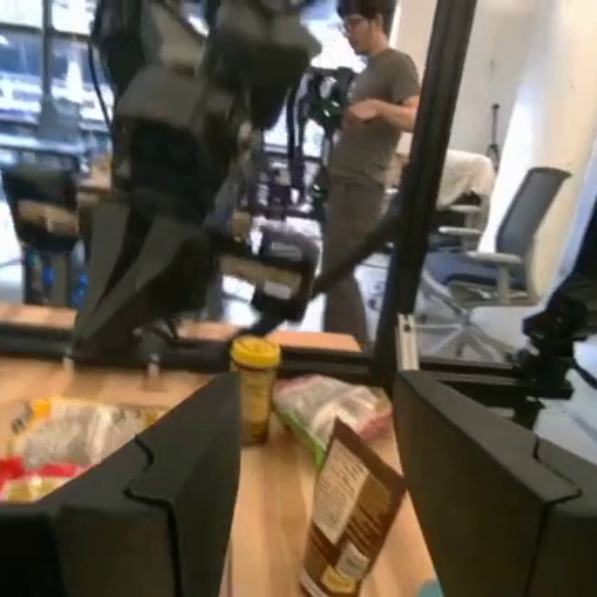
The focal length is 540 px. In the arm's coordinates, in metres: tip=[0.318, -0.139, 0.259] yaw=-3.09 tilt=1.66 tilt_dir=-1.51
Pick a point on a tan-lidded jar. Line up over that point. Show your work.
Tan-lidded jar: pixel (252, 354)
Going straight down, the gripper lands: below the picture
Error right in the picture ~ -0.016 m
Error up in the picture ~ 0.405 m
Picture right, in the arm's axes = (cos(yaw), sin(yaw)) = (cos(-3.09), sin(-3.09)) = (-0.999, -0.052)
Picture up, in the arm's axes = (-sin(yaw), cos(yaw)) = (0.052, -0.999)
Move = error right * picture right + error up * picture up = -0.016 * (-0.999, -0.052) + 0.405 * (0.052, -0.999) = (0.037, -0.404) m
Target = tip + move = (0.318, -0.139) + (0.037, -0.404) = (0.355, -0.543) m
Length of the move = sqrt(0.037**2 + (-0.404)**2) = 0.406 m
Lined up before the move (within 0.02 m)? 0.406 >= 0.02, so no
